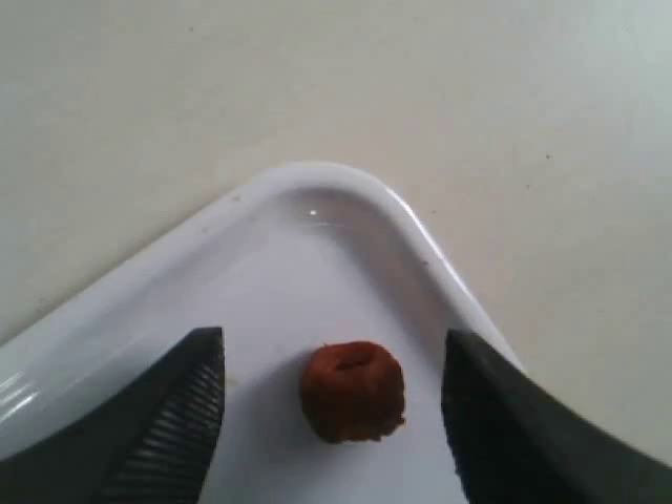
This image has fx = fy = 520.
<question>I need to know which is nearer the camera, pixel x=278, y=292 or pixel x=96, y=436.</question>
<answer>pixel x=96, y=436</answer>
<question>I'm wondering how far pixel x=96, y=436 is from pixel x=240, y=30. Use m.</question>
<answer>0.104</answer>
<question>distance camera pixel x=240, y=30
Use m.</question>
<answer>0.138</answer>
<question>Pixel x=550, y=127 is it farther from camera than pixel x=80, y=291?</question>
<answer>yep</answer>
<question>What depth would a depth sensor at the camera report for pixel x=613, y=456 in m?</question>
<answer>0.070</answer>
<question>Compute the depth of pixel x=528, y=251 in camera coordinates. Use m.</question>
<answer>0.152</answer>
